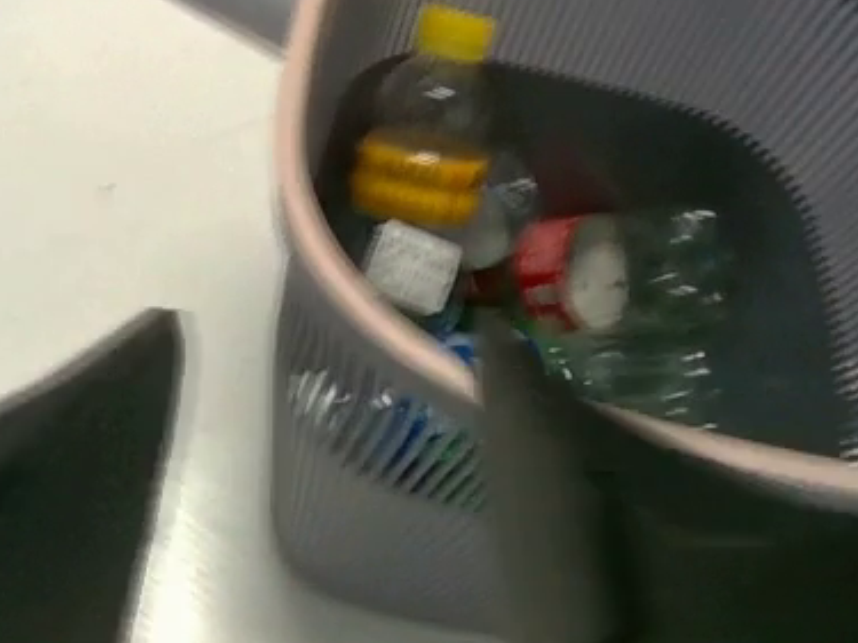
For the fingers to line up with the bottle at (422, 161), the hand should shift 3 cm right.
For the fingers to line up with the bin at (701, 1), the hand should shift 15 cm right.
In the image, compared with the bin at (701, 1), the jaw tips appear lower.
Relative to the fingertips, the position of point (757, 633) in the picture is lower.
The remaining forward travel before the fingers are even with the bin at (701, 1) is 24 cm.
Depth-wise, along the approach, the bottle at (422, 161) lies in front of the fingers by 18 cm.
